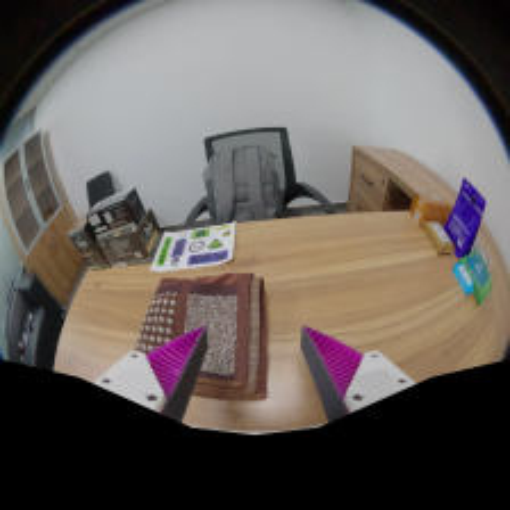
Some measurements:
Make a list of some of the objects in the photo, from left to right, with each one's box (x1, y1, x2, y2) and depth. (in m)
1. black office chair: [87, 171, 114, 207]; 1.267 m
2. black cardboard box: [89, 189, 146, 235]; 0.333 m
3. black cardboard box: [98, 209, 162, 266]; 0.381 m
4. brown folded cloth: [134, 273, 253, 387]; 0.268 m
5. white paper sheet: [150, 223, 235, 273]; 0.438 m
6. black office chair: [187, 128, 335, 225]; 0.849 m
7. brown folded cloth: [194, 278, 266, 401]; 0.200 m
8. gray backpack: [203, 146, 282, 223]; 0.788 m
9. wooden drawer cabinet: [348, 148, 414, 212]; 0.858 m

